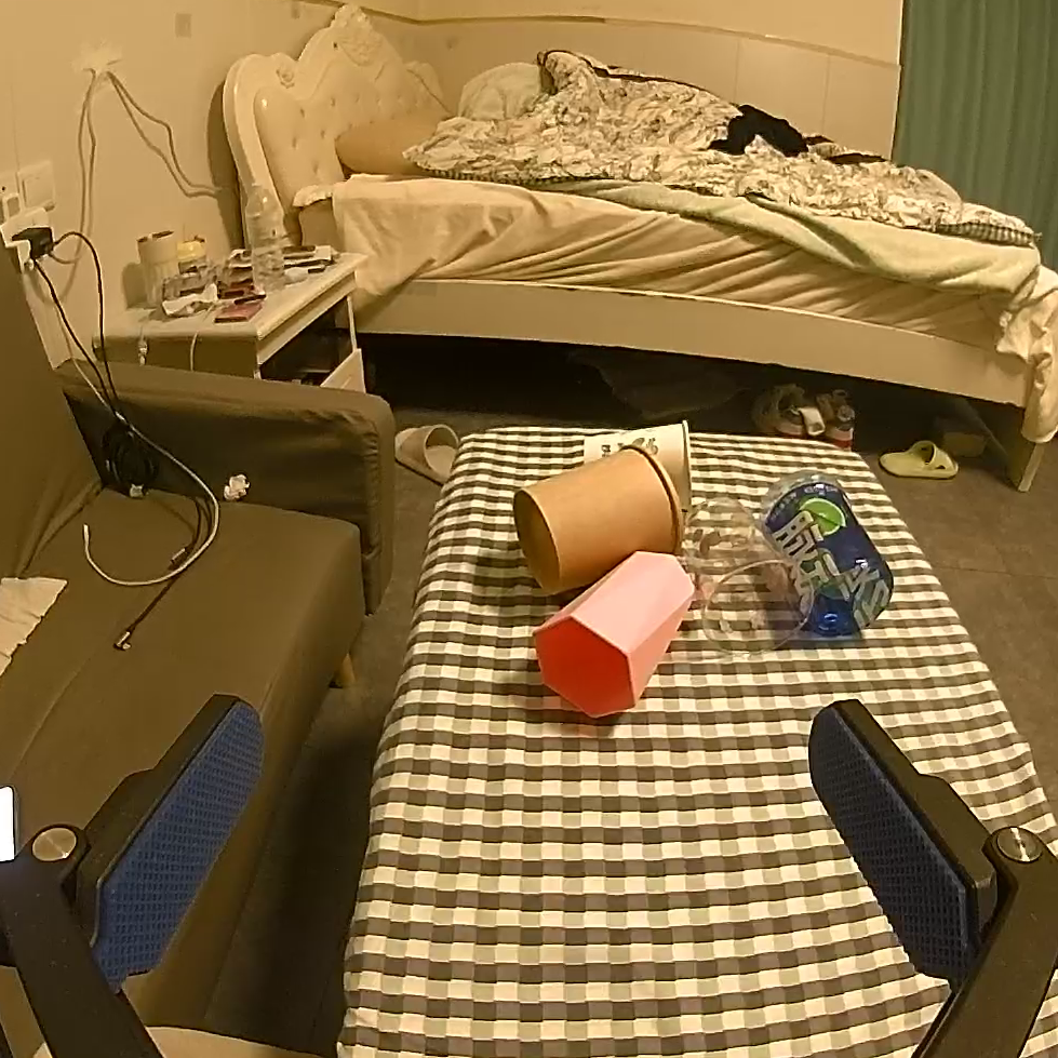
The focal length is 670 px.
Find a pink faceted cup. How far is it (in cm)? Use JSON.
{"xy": [614, 634], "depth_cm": 34.1}
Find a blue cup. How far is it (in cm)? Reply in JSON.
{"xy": [830, 559], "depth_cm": 39.3}
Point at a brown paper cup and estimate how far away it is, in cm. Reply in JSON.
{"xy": [598, 521], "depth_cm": 41.4}
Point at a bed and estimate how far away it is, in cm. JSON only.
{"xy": [668, 229], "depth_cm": 133.6}
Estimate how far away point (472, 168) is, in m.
1.429
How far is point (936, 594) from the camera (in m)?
0.449
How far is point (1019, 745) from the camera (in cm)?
32.7
